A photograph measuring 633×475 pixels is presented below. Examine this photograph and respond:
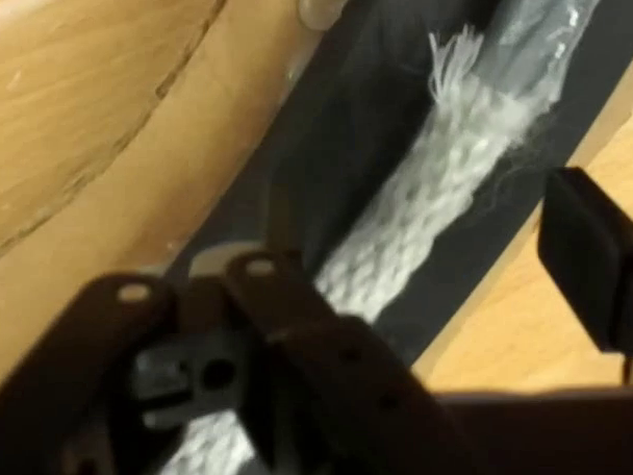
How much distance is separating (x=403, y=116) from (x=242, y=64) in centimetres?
4.0

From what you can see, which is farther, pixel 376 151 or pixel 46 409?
pixel 376 151

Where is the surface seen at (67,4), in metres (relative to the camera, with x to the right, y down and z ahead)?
(-0.071, -0.066, 0.213)

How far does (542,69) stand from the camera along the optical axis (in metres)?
0.161

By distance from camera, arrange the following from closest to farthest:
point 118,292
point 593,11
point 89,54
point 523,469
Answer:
point 523,469 < point 118,292 < point 593,11 < point 89,54

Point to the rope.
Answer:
(400, 223)

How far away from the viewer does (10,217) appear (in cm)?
23.9

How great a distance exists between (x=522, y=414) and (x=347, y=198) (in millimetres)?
88

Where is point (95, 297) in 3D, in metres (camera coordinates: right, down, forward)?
(-0.034, 0.009, 0.118)

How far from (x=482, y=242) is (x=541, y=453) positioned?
9.9cm

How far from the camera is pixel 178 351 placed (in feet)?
0.371

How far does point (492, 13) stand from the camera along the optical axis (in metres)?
0.162

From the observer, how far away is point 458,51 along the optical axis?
0.163 m

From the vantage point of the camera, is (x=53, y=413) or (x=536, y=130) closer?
(x=53, y=413)

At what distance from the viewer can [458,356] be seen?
0.995 feet

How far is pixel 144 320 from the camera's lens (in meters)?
0.112

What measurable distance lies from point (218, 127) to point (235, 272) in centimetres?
6.6

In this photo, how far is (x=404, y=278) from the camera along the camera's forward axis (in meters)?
0.179
